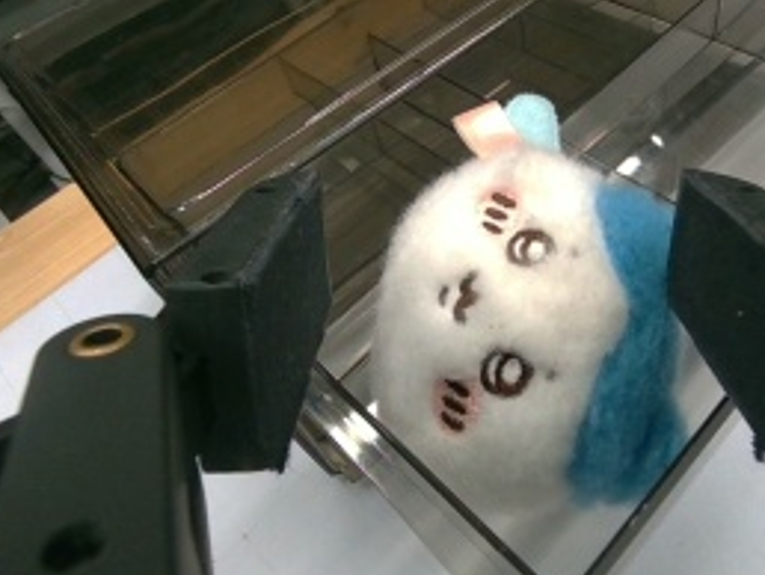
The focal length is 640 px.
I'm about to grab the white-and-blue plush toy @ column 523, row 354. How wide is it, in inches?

Approximately 1.8 inches.

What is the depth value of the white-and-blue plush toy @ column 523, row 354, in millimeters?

Approximately 99 millimeters.

